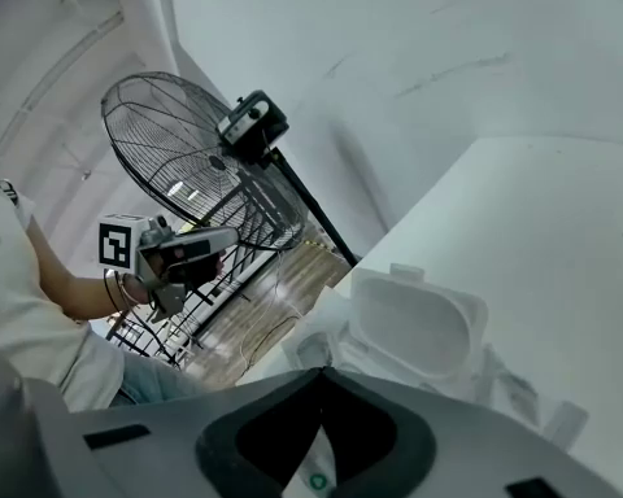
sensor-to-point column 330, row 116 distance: 60.5 cm
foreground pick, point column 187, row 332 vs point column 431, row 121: Point column 431, row 121
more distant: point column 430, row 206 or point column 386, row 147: Point column 386, row 147
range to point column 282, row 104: 74.2 cm
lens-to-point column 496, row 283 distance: 11.9 cm
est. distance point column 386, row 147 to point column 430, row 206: 37.5 cm
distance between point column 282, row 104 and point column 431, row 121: 63.1 cm
